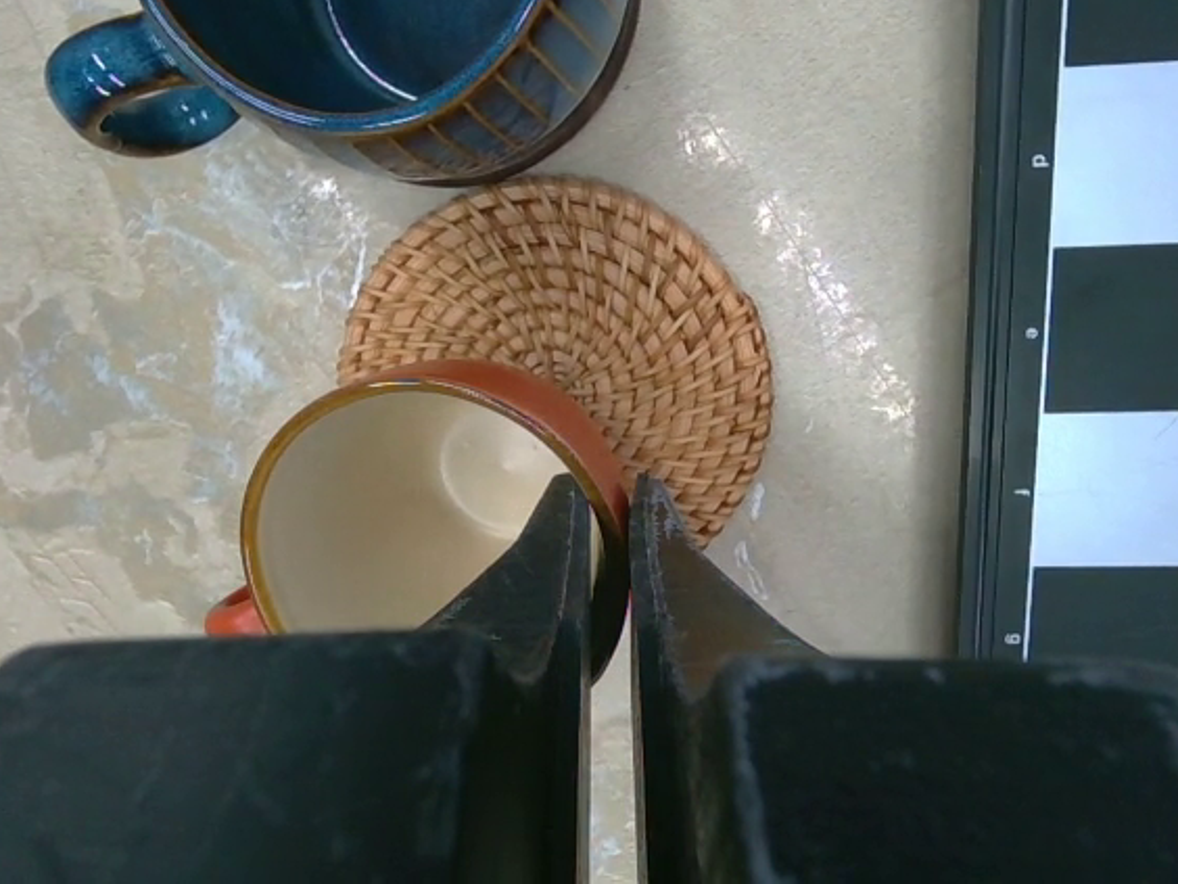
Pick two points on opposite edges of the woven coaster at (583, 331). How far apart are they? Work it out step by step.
True span ≈ 10.0 cm
Edge pixels: (391, 245), (770, 415)
Span in the image = √((770 − 391)² + (415 − 245)²) = 415 px
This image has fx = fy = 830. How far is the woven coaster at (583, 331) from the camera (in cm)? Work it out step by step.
Distance from the camera = focal length × true span / span in the image = 830 × 10.0 / 415 = 20.0 cm
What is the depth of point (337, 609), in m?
0.146
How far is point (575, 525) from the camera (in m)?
0.114
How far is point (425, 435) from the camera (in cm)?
16.1
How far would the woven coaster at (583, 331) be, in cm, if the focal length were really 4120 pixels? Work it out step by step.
Distance from the camera = focal length × true span / span in the image = 4120 × 10.0 / 415 = 99.3 cm
